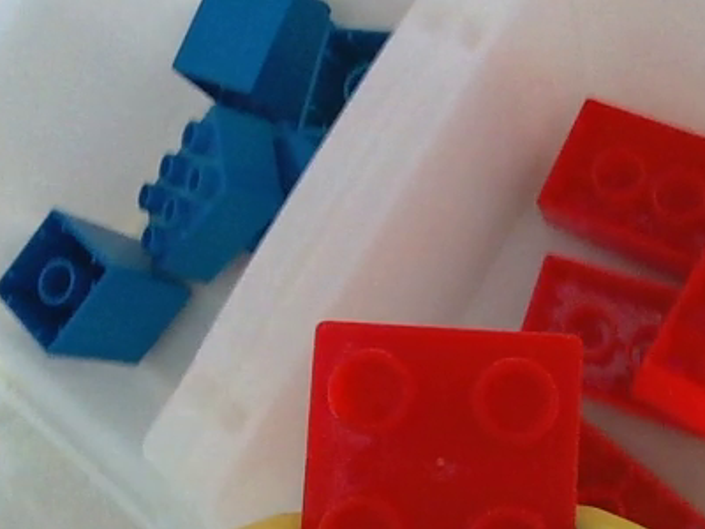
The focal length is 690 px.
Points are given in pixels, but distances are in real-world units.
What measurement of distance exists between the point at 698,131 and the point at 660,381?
0.07 m

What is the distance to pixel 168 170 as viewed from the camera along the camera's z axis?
22.0 cm

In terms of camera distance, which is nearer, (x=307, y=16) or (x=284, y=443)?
(x=284, y=443)

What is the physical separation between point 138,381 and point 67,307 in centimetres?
3.8

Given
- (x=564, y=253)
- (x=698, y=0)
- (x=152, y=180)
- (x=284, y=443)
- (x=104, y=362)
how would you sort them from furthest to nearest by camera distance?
(x=152, y=180) > (x=104, y=362) > (x=564, y=253) > (x=284, y=443) > (x=698, y=0)

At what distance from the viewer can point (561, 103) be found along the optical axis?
0.560 ft

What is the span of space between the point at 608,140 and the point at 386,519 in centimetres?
12.9

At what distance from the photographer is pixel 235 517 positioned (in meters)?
0.15

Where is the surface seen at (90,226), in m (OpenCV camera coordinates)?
(-0.079, -0.011, 0.221)

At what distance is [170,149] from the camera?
0.25m

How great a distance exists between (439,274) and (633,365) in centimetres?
5.2

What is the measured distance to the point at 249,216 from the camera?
0.676 feet

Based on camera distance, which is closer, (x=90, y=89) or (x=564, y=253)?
(x=564, y=253)

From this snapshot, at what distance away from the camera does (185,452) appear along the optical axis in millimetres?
140

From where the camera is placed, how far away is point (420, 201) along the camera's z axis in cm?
14.1

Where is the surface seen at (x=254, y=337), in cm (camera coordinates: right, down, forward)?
(-1.9, 1.5, 14.0)

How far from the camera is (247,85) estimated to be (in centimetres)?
21.0

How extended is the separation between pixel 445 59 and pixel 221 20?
0.11 m

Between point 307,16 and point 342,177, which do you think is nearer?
point 342,177

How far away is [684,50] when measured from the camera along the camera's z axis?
0.14 m

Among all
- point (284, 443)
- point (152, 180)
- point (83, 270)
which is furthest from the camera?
point (152, 180)

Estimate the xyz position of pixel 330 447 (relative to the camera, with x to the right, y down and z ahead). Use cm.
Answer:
(-0.2, 2.0, 7.8)

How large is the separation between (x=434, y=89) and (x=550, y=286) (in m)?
0.06
